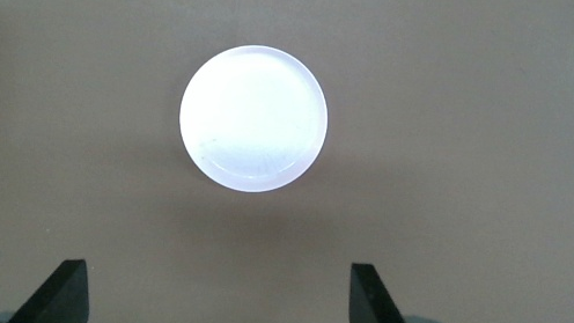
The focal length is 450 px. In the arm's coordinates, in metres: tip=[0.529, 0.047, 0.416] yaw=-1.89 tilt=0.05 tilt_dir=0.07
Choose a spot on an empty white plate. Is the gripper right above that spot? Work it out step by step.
Empty white plate: at (252, 119)
Spot straight below the gripper: (247, 134)
Error right in the image ≈ 0.006 m
Error up in the image ≈ 0.019 m
Image right, in the arm's axes = (cos(yaw), sin(yaw)) = (cos(-1.89), sin(-1.89)) = (-0.314, -0.949)
Image up, in the arm's axes = (-sin(yaw), cos(yaw)) = (0.949, -0.314)
Move = error right × image right + error up × image up = 0.006 × (-0.314, -0.949) + 0.019 × (0.949, -0.314) = (0.016, -0.012) m
Target = tip + move = (0.529, 0.047) + (0.016, -0.012) = (0.545, 0.035) m
Length of the move = √(0.016² + (-0.012)²) = 0.02000 m
Lined up (within 0.02 m)? 0.02000 ≥ 0.02, so no
